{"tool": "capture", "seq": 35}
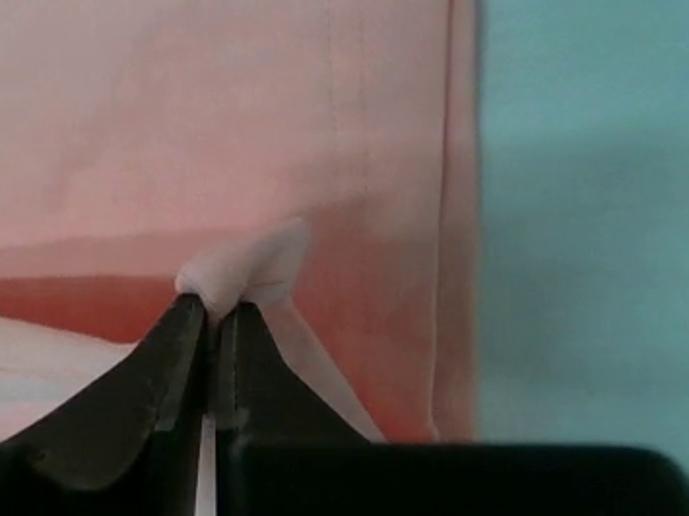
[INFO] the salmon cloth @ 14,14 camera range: 17 centimetres
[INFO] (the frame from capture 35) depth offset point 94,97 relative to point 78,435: 10 centimetres
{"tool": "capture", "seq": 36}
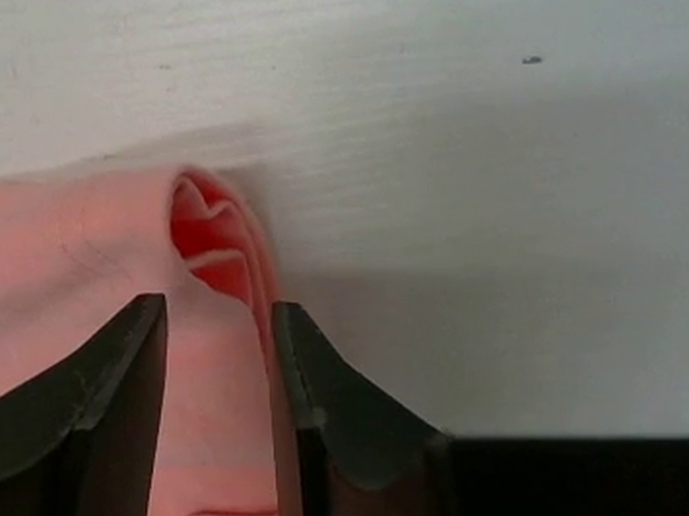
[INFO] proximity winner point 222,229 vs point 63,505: point 63,505
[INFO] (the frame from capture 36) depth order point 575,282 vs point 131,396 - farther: point 575,282
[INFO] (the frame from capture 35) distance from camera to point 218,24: 17 centimetres
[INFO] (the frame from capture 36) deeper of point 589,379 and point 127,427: point 589,379
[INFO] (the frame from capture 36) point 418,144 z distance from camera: 18 centimetres
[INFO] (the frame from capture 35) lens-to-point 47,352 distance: 21 centimetres
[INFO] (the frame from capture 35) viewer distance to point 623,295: 18 centimetres
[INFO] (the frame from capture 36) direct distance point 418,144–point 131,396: 10 centimetres
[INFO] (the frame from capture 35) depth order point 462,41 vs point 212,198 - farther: point 212,198
